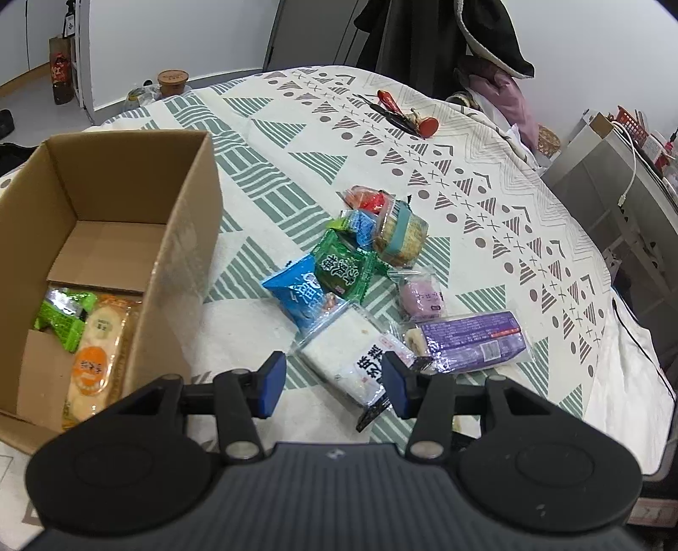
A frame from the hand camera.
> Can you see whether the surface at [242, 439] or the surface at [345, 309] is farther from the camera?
the surface at [345, 309]
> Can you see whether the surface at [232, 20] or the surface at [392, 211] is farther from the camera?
the surface at [232, 20]
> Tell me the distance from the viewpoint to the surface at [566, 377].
28.3 centimeters
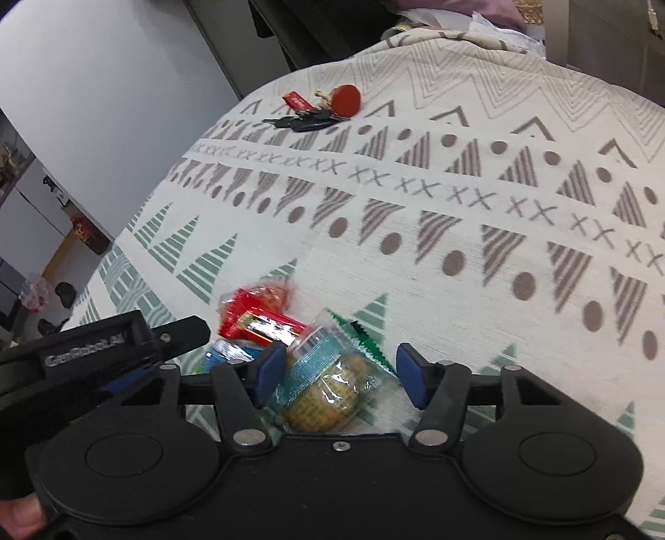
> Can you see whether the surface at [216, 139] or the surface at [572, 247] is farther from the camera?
the surface at [216, 139]
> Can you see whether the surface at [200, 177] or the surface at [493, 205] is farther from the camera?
the surface at [200, 177]
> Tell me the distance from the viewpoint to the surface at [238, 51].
109.7 centimeters
